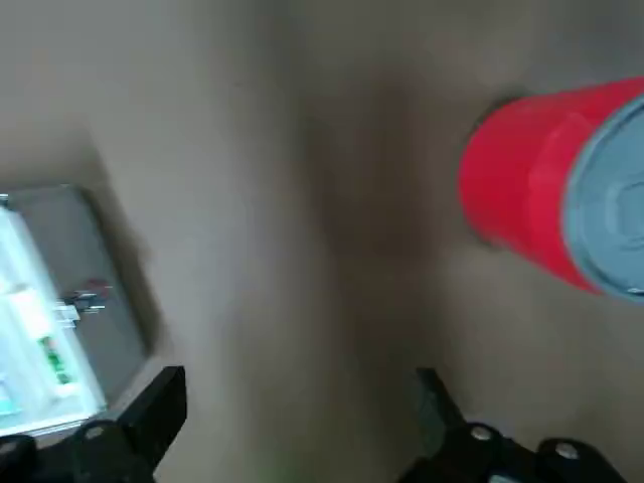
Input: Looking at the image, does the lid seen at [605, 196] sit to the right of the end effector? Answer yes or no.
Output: yes
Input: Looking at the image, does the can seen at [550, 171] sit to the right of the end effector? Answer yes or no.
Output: yes
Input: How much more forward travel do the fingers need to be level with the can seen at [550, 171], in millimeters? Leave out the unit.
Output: 157
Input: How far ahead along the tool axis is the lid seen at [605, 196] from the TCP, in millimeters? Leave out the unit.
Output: 138
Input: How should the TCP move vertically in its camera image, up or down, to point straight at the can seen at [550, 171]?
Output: up
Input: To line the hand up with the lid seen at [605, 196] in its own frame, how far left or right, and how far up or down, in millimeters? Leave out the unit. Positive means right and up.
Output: [210, 71]
